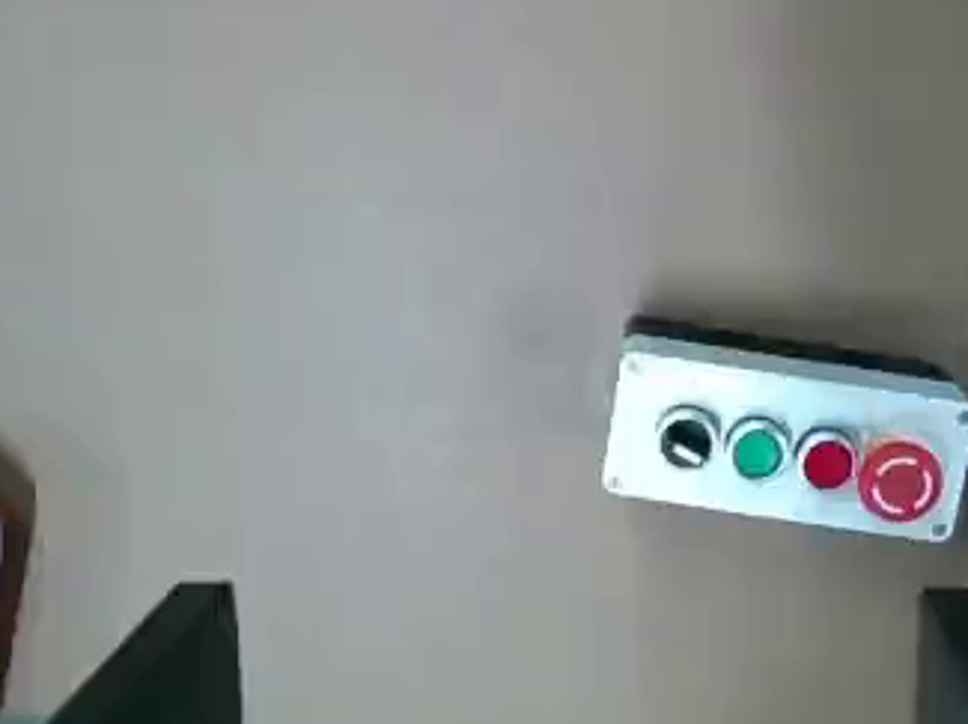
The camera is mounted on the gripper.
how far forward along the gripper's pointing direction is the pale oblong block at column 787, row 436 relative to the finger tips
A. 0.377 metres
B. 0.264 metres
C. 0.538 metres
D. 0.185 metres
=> A. 0.377 metres
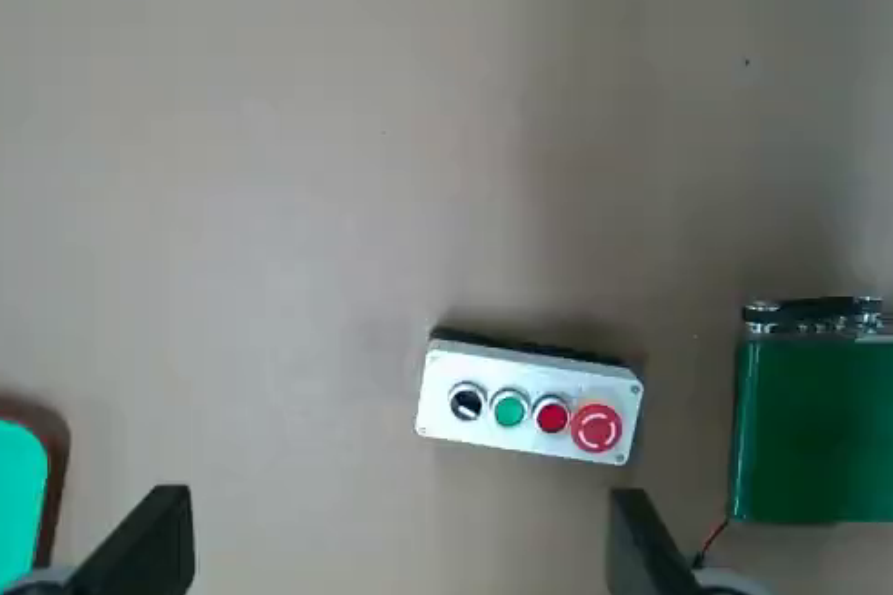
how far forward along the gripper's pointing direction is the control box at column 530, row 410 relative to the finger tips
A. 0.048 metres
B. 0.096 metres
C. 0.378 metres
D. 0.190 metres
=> C. 0.378 metres
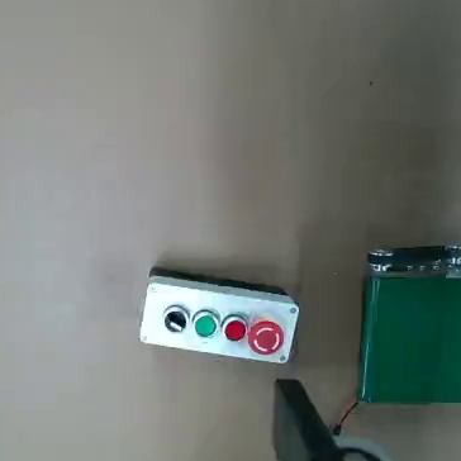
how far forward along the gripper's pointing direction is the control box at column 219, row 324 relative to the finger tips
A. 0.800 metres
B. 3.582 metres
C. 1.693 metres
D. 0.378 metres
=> D. 0.378 metres
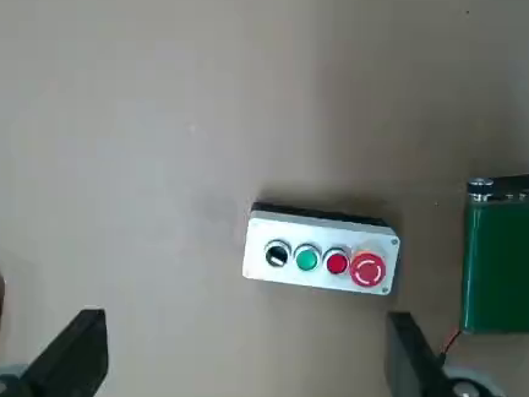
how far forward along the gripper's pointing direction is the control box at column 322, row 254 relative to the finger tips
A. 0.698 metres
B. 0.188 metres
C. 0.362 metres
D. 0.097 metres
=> C. 0.362 metres
